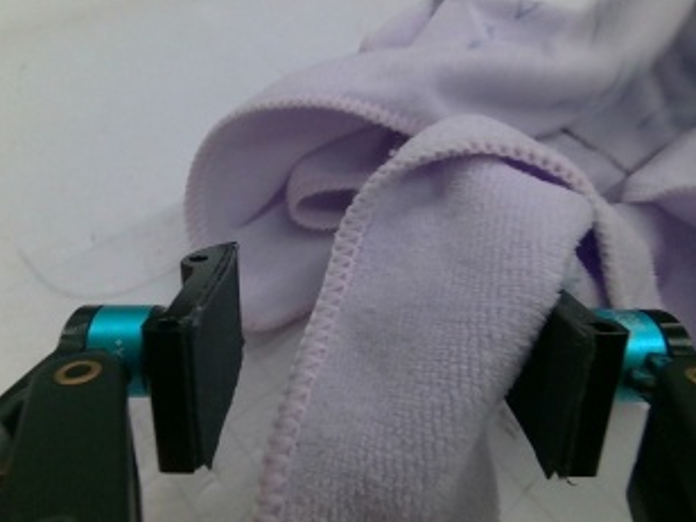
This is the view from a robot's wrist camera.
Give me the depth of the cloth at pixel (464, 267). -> 8.7 cm
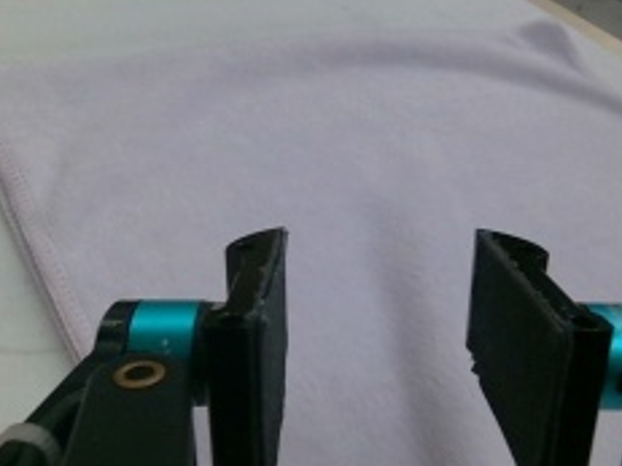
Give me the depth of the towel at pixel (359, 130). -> 28.5 cm
